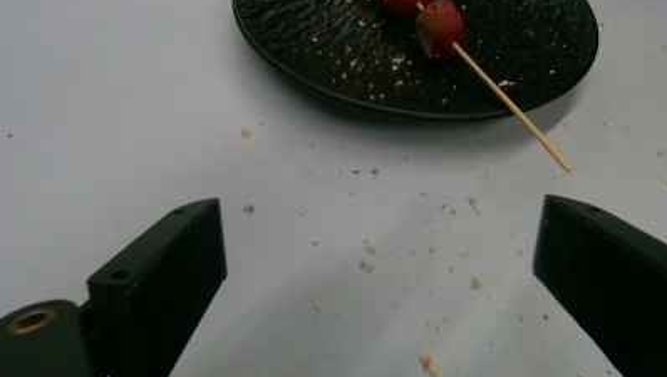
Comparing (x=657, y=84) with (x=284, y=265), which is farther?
(x=657, y=84)

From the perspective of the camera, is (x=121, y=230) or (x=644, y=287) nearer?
(x=644, y=287)

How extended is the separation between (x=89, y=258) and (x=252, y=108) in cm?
9.8

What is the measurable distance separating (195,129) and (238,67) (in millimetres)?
49

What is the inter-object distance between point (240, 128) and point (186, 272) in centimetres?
11.4

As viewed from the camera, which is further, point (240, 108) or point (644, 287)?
point (240, 108)

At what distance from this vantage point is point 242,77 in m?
0.200

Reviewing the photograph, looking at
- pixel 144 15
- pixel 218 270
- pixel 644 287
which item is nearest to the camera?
pixel 644 287

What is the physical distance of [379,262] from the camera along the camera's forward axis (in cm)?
14.2

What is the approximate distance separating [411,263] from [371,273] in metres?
0.017

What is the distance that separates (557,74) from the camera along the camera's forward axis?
0.180 m

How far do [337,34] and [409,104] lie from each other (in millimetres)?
73

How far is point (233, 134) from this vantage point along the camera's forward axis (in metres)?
0.177

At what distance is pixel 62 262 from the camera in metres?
0.139

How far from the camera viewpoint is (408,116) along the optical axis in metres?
0.156

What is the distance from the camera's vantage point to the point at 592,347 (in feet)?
0.414

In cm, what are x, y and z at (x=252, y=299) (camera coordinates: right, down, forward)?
(-3.0, 4.0, 13.3)

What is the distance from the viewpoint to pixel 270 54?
176 mm

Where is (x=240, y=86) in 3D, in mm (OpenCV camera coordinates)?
(-50, -55, 196)

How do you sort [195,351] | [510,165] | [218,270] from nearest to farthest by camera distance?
[218,270]
[195,351]
[510,165]

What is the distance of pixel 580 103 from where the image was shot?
198mm

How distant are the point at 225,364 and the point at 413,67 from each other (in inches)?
6.39

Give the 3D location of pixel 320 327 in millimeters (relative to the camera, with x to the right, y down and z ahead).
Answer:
(-4, 49, 128)
